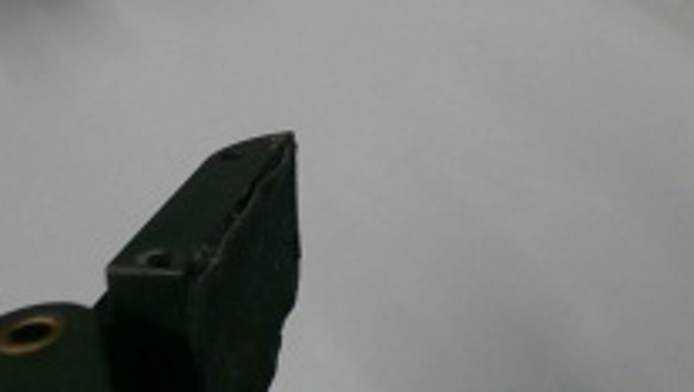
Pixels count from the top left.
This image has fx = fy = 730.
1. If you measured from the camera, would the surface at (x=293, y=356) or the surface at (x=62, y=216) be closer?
the surface at (x=293, y=356)
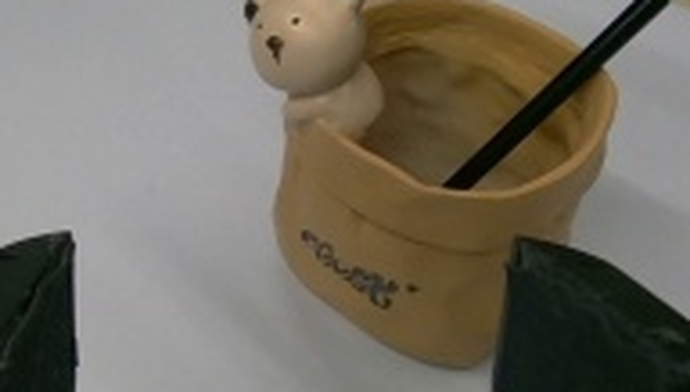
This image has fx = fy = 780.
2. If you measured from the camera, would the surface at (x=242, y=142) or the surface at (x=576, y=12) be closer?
the surface at (x=242, y=142)
